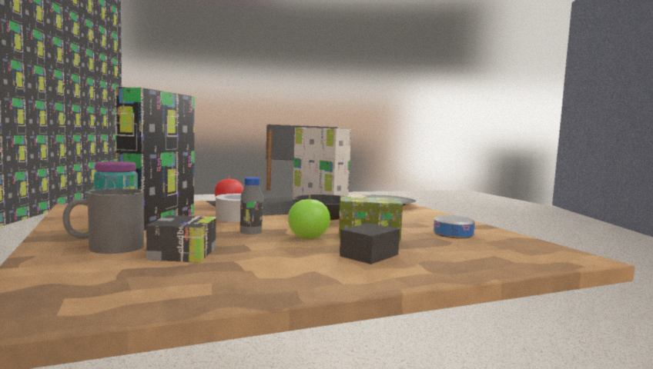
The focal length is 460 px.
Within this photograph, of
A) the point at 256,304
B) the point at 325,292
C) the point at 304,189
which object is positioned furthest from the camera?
the point at 304,189

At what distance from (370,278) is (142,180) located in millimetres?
498

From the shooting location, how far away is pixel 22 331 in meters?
0.45

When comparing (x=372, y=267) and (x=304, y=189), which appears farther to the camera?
(x=304, y=189)

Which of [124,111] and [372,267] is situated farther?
[124,111]

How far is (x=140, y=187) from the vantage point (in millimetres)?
884

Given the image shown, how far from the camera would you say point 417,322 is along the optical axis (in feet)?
6.58

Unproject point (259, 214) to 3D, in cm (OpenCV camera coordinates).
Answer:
(-13.4, 6.1, 90.9)

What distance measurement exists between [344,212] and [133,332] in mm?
498

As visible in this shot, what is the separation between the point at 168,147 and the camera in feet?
3.17

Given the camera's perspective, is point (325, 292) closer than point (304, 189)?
Yes

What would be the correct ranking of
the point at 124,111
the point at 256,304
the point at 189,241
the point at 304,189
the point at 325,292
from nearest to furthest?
the point at 256,304, the point at 325,292, the point at 189,241, the point at 124,111, the point at 304,189

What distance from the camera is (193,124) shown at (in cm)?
106.5

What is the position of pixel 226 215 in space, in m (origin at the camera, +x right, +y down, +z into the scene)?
(-0.223, 0.070, 1.020)

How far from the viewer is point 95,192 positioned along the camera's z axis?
770 millimetres

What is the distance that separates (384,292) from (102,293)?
14.03 inches

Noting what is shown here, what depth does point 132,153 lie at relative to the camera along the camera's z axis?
34.63 inches

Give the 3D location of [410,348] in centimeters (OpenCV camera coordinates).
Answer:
(32.2, 63.4, 175.8)

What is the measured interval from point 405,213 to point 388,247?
46.9cm

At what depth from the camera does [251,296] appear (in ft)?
1.87

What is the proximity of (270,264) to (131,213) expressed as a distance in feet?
0.81

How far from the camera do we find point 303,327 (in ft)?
1.79

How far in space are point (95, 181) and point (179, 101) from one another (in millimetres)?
274
